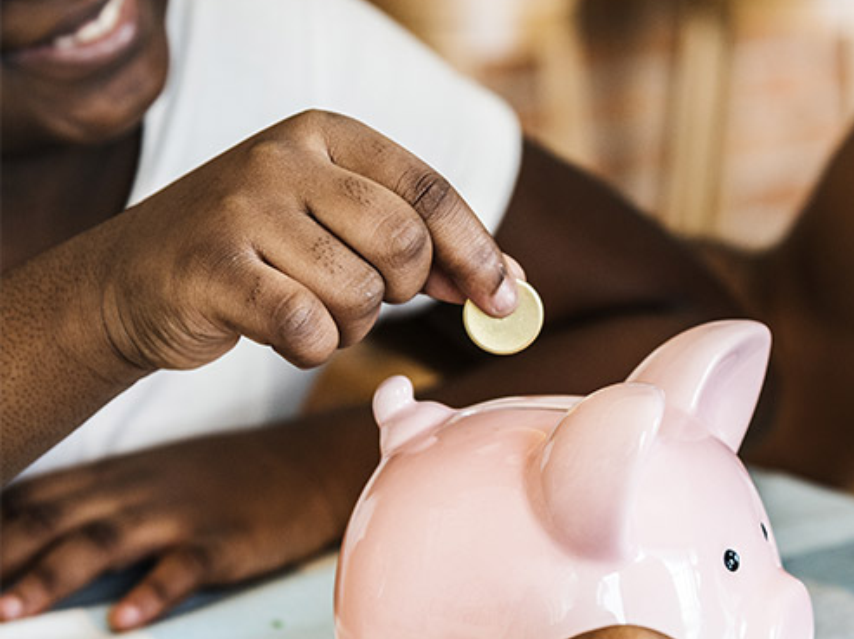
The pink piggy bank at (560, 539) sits 65.9 cm from the camera.
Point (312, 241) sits 67.9 cm from the camera.
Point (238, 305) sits 68.8 cm from the camera.
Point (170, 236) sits 70.2 cm from the camera.
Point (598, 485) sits 64.2 cm from the camera.
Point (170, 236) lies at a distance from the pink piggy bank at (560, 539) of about 16.1 cm.
